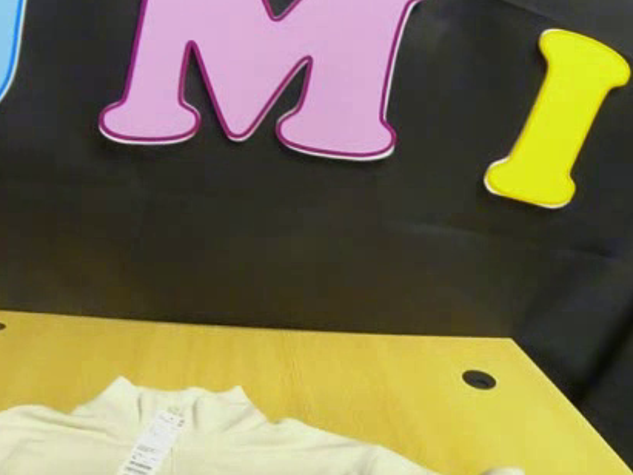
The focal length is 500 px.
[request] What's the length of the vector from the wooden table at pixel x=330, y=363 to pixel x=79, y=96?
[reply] 0.542m
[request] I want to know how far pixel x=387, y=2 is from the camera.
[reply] 0.540m
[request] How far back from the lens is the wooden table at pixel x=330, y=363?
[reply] 0.706m
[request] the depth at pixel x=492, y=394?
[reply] 0.664m
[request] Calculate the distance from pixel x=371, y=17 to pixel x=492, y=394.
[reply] 0.609m
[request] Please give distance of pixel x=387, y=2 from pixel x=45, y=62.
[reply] 0.413m
